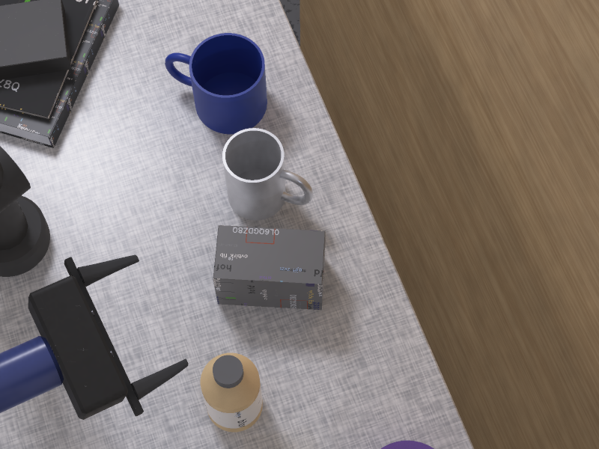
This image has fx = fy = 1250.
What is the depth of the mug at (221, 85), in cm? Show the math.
Physical size ≈ 8.9 cm
Edges: (194, 98), (264, 67)
Size in the image = √((264 - 194)² + (98 - 67)²) = 77 px
Depth = focal length × physical size / size in the image = 1250 × 8.9 / 77 = 144.5 cm
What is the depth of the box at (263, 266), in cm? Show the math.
Physical size ≈ 11.5 cm
Edges: (214, 264), (323, 270)
Size in the image = √((323 - 214)² + (270 - 264)²) = 109 px
Depth = focal length × physical size / size in the image = 1250 × 11.5 / 109 = 131.9 cm
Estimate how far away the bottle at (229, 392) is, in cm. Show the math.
Physical size ≈ 5.8 cm
Edges: (203, 396), (260, 388)
Size in the image = √((260 - 203)² + (396 - 388)²) = 58 px
Depth = focal length × physical size / size in the image = 1250 × 5.8 / 58 = 125.0 cm
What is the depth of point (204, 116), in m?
1.459
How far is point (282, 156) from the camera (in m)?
1.352
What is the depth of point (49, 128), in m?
1.448
